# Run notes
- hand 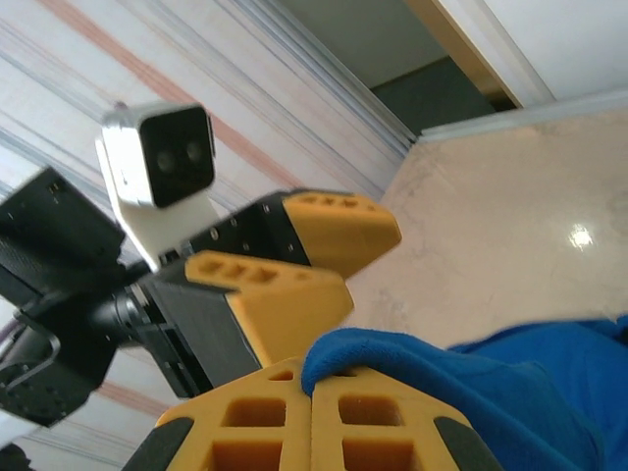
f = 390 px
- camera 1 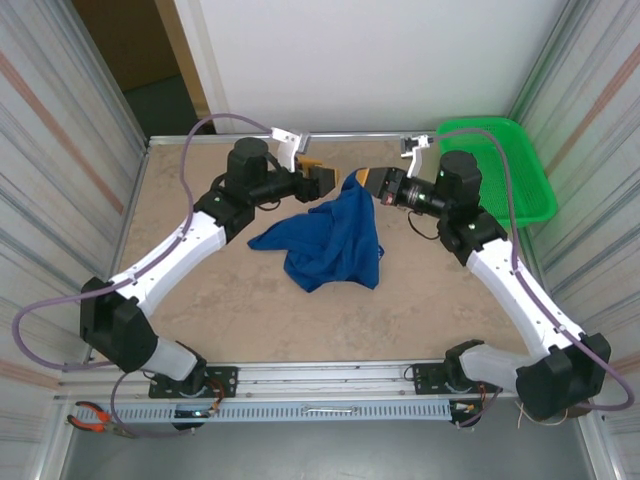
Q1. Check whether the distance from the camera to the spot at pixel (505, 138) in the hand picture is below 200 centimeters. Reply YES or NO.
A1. YES

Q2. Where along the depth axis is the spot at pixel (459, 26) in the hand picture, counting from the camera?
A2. I'd say 64.6 centimeters.

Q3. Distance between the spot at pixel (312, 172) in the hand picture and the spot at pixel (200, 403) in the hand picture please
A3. Somewhere around 78.8 centimeters.

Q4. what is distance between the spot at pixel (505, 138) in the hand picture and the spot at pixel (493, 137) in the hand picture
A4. Just about 2.9 centimeters.

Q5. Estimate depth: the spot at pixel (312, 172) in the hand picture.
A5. Depth: 83.9 centimeters.

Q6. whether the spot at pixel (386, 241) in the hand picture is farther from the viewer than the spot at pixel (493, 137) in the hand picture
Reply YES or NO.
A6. NO

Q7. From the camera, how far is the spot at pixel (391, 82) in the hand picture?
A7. 340.1 centimeters from the camera.

